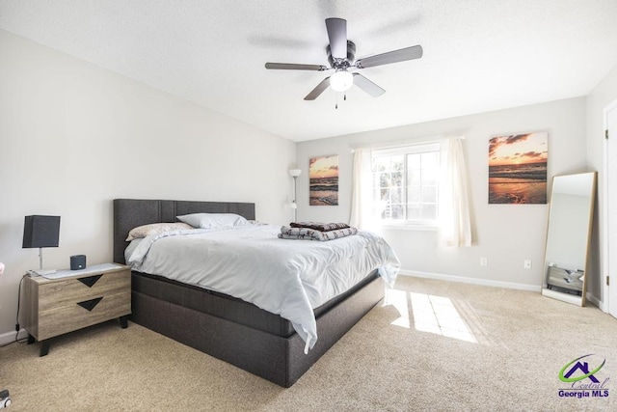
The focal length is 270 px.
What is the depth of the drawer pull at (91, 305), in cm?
222.7
